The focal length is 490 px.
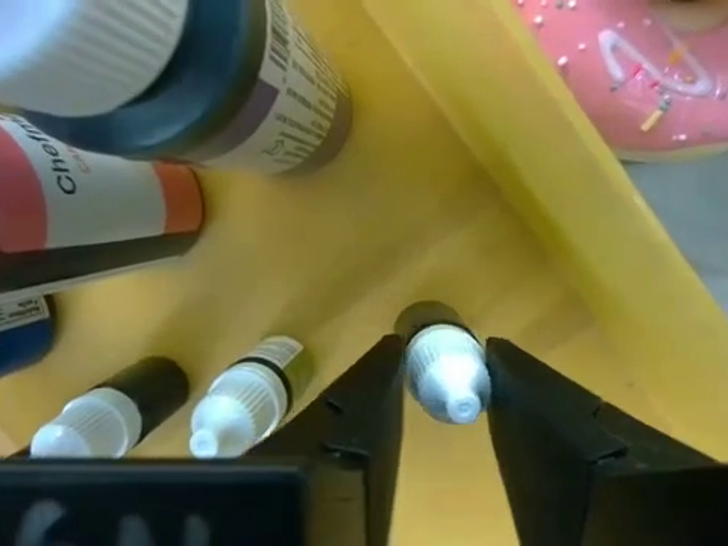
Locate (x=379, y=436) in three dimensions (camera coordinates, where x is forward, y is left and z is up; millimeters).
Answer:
(66, -2, -22)

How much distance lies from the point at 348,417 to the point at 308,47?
2.51 inches

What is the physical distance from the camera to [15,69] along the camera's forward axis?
0.045 metres

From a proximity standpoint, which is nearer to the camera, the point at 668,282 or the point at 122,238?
the point at 668,282

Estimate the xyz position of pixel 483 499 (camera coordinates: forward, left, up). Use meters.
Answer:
(0.142, -0.035, -0.067)

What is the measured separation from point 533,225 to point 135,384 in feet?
0.367

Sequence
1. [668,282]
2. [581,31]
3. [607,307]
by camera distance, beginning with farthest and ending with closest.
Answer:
1. [607,307]
2. [581,31]
3. [668,282]

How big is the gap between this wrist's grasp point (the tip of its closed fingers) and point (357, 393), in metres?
0.038

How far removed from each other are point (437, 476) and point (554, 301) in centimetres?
6.2

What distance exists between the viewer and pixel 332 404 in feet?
0.238

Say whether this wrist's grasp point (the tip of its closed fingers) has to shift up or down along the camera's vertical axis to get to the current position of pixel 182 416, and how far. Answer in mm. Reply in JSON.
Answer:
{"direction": "down", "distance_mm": 23}

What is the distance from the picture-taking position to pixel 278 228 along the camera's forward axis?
14.0 cm

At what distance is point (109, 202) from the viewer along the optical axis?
10.1cm

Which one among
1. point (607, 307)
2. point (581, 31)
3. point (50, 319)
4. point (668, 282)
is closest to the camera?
point (668, 282)

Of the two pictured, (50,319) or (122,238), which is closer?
(122,238)

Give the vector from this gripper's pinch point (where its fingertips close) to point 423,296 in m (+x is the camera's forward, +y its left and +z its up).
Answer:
(0.028, 0.003, 0.013)

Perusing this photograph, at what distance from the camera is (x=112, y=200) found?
101 mm

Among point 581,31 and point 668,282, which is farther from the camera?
point 581,31

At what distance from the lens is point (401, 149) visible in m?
0.131

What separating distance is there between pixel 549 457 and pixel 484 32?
6.4 centimetres

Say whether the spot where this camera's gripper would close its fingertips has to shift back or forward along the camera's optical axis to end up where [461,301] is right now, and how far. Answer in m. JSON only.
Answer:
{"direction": "forward", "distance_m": 0.027}

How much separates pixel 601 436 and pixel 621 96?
0.218 ft

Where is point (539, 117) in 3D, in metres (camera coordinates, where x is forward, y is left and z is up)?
(0.074, -0.027, 0.024)

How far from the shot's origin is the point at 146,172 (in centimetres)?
11.6

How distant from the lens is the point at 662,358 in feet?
0.347

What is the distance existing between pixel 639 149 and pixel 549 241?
3.4cm

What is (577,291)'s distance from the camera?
0.420 feet
